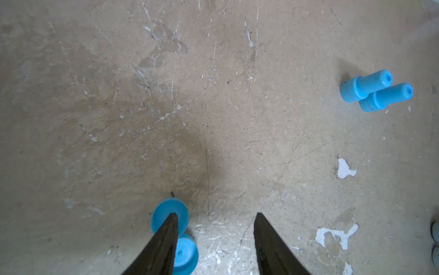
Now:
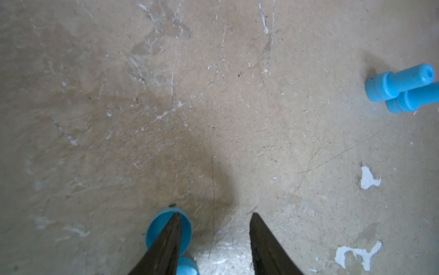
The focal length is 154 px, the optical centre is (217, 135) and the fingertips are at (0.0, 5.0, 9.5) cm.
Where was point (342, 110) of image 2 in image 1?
[319, 110]
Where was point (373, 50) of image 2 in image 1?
[346, 58]
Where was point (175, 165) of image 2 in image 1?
[175, 157]
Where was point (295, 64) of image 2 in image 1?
[276, 72]
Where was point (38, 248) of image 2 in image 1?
[67, 223]
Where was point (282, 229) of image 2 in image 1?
[267, 211]
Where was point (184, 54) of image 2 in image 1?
[182, 66]
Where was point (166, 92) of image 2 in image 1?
[167, 98]
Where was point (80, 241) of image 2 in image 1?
[100, 219]
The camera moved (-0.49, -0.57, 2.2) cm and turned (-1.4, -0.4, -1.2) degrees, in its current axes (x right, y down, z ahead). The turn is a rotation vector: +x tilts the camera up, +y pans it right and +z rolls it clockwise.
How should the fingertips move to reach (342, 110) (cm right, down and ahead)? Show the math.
Same point in image 1: (319, 110)
Lens distortion: small
Corrected for the turn = (319, 110) rotated by (1.4, 0.4, 1.2) degrees = (322, 108)
Shift in x = 322 − 342 = -20 px
Pixels from centre = 322 − 217 = 105 px
Depth = (focal length × move right − pixels from centre × move ahead) / shift = (154 × (-0.49) − 105 × 2.2) / (-20) = (-75.46 − 231) / (-20) = -306.46 / (-20) = 15.3 cm
Right of the camera ≈ 12.4 cm
Down from the camera ≈ -2.3 cm
From the fingertips = (right, down, depth) − fingertips = (12.4, -2.3, 15.3) − (0.0, 5.0, 9.5) = (12.4, -7.3, 5.8) cm
Would closing now pinch that exact spot? no
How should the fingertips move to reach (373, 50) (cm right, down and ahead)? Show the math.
Same point in image 1: (346, 58)
Lens distortion: small
Corrected for the turn = (346, 58) rotated by (1.4, 0.4, 1.2) degrees = (351, 56)
Shift in x = 351 − 373 = -22 px
Pixels from centre = 351 − 217 = 134 px
Depth = (focal length × move right − pixels from centre × move ahead) / shift = (154 × (-0.49) − 134 × 2.2) / (-22) = (-75.46 − 294.8) / (-22) = -370.26 / (-22) = 16.8 cm
Right of the camera ≈ 17.0 cm
Down from the camera ≈ -8.6 cm
From the fingertips = (right, down, depth) − fingertips = (17.0, -8.6, 16.8) − (0.0, 5.0, 9.5) = (17.0, -13.6, 7.3) cm
Would closing now pinch that exact spot? no
